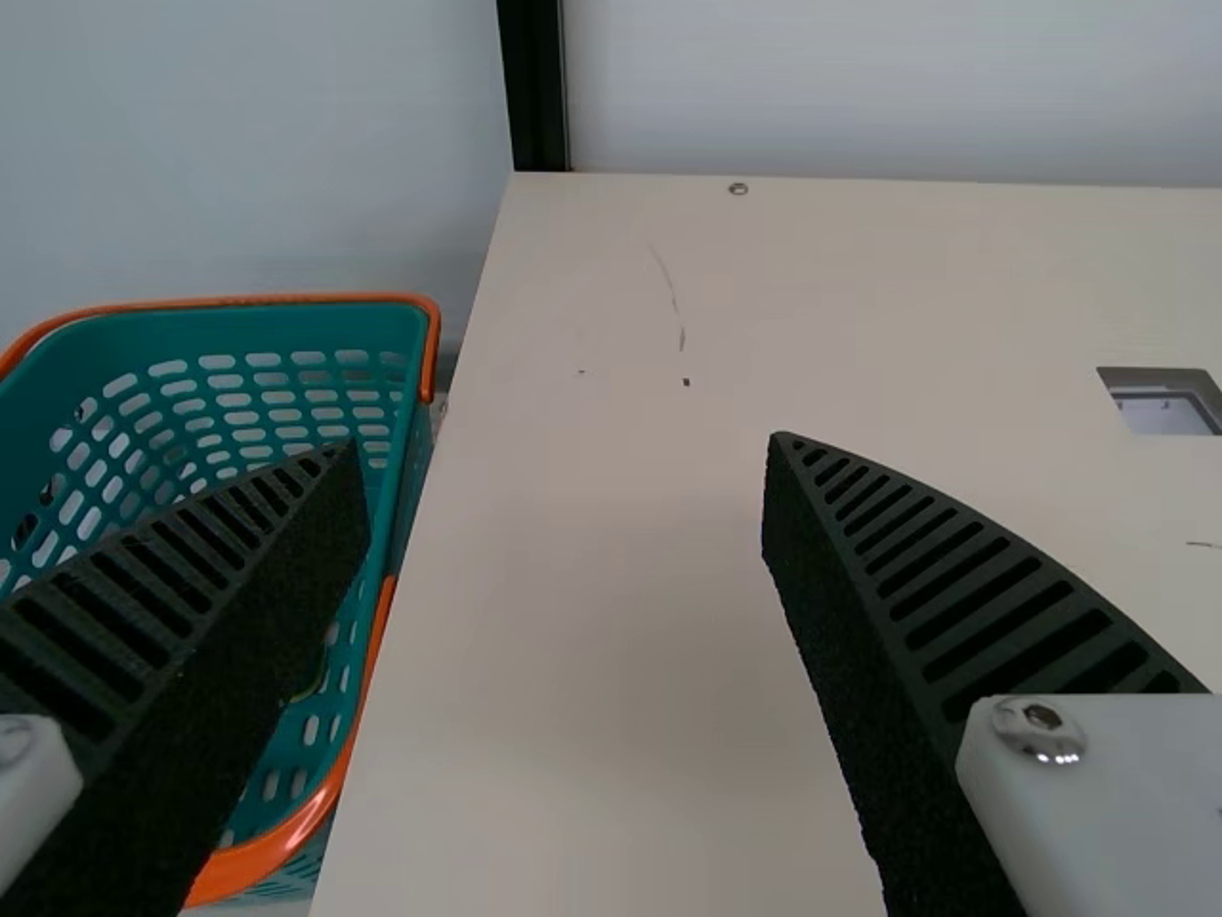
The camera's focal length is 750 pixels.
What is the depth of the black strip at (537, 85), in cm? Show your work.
Actual span ≈ 4.0 cm
Opposite edges: (507, 87), (564, 84)
Span in the image = √((564 − 507)² + (87 − 84)²) = 57 px
Depth = focal length × actual span / span in the image = 750 × 4.0 / 57 = 52.6 cm
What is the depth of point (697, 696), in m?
0.293
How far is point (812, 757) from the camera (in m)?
0.278
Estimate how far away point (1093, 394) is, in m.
0.400
